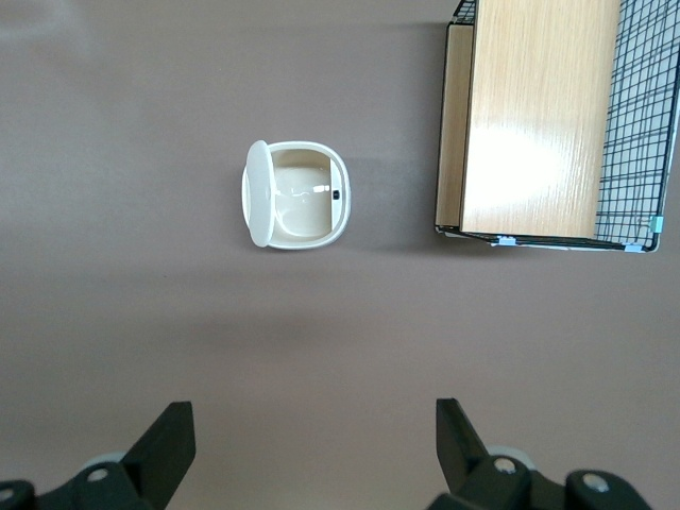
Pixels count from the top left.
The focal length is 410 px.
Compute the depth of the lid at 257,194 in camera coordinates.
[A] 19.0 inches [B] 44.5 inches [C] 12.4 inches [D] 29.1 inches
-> A
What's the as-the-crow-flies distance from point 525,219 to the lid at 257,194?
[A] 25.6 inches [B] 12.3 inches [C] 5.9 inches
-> B
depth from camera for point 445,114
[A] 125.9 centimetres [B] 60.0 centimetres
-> B
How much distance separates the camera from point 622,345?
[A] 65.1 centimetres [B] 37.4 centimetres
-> A
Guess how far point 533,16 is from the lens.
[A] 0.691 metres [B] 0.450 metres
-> B
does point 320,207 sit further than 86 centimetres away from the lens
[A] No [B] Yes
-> A
